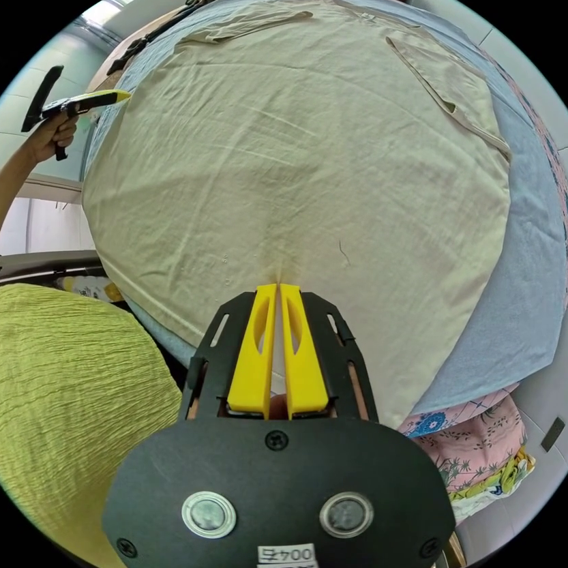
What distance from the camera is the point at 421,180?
185 millimetres

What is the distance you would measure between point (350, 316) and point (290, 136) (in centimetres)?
23.5

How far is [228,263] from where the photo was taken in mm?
228

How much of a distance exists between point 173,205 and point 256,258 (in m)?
0.146

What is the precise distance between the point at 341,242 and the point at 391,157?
0.432 feet

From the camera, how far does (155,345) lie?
0.252 m

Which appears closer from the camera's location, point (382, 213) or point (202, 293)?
point (382, 213)

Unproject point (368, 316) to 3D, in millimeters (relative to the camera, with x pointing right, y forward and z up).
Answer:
(101, 212, -37)

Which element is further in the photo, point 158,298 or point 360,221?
point 158,298

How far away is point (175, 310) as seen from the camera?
9.68 inches

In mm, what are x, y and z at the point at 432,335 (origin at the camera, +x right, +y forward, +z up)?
(199, 202, -66)

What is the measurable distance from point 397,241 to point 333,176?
0.343 feet

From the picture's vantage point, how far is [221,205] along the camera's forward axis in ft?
0.725

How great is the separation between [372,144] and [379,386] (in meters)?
0.316

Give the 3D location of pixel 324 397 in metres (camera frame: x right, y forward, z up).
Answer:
(0.015, 0.059, -0.040)

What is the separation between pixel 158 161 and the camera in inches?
8.84

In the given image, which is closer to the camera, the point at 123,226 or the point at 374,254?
the point at 374,254

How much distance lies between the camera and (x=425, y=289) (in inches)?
7.84

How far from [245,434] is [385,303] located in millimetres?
212

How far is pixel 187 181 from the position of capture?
22.3cm

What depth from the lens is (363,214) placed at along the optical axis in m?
0.200
